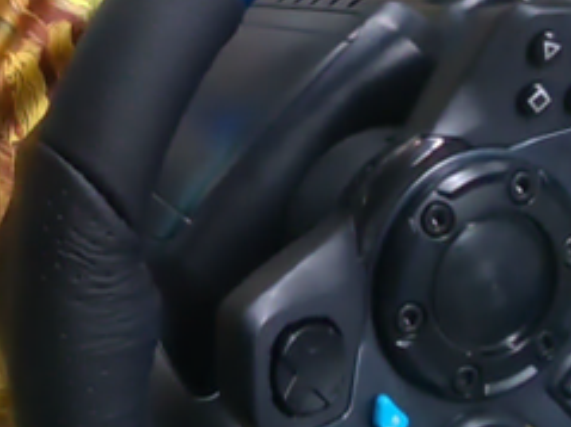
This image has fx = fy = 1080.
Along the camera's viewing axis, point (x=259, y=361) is 27.2 cm out.
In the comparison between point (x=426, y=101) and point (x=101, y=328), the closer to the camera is point (x=101, y=328).
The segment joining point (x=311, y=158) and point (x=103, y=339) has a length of 11.5 cm.
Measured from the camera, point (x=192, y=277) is 32.3 cm away.
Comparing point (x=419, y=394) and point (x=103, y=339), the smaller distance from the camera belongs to point (x=103, y=339).
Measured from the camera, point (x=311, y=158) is 32.5 cm away.
